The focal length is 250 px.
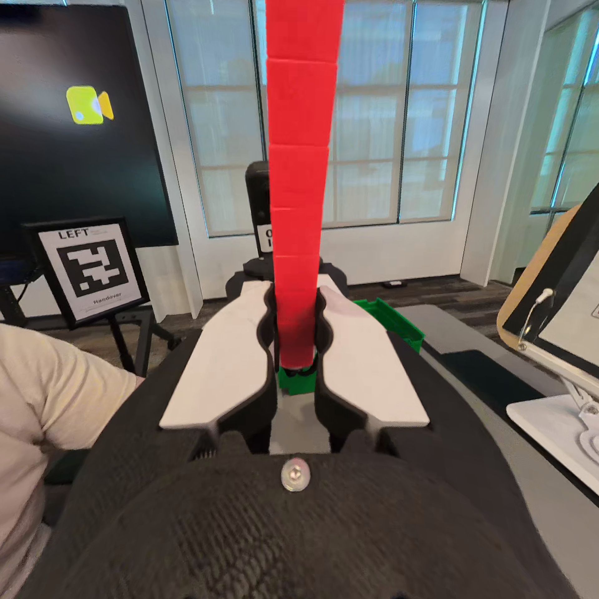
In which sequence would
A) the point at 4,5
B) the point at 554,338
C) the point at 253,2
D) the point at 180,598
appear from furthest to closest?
the point at 253,2 → the point at 4,5 → the point at 554,338 → the point at 180,598

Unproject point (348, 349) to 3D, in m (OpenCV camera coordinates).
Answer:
(0.017, 0.017, 0.086)

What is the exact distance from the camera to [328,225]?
2996mm

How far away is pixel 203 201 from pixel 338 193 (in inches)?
58.94

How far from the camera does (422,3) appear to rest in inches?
94.43

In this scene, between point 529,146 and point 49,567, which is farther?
point 529,146

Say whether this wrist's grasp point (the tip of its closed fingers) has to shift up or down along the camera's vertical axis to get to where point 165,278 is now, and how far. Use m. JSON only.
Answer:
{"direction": "up", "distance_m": 0.211}

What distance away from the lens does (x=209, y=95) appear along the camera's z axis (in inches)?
94.26

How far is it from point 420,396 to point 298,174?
7.8cm

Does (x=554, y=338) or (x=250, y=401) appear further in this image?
(x=554, y=338)

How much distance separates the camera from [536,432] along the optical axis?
0.391 m

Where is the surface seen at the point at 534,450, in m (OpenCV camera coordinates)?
(0.346, 0.223, 0.370)

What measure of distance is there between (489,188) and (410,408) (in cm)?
371.2

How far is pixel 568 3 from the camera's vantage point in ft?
6.838

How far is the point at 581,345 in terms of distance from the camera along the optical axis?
1.057 ft

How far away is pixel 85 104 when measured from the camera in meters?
1.099

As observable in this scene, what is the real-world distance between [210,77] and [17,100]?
1.818 m

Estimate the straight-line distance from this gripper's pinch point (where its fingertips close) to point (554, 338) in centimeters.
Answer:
41.5

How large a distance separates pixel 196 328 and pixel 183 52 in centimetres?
250.0

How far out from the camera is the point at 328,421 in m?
0.075

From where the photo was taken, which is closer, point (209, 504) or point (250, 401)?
point (209, 504)

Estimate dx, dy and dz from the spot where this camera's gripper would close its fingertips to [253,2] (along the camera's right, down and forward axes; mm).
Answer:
(-403, -2603, 2065)

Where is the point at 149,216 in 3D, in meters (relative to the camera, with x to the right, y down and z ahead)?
(-0.770, -0.428, 1.289)

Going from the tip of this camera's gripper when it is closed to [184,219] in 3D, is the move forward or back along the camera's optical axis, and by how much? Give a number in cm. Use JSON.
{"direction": "forward", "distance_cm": 247.7}

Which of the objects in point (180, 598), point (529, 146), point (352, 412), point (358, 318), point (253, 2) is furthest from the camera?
point (529, 146)

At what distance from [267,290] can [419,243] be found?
3.472 meters

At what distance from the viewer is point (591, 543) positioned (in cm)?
27.1
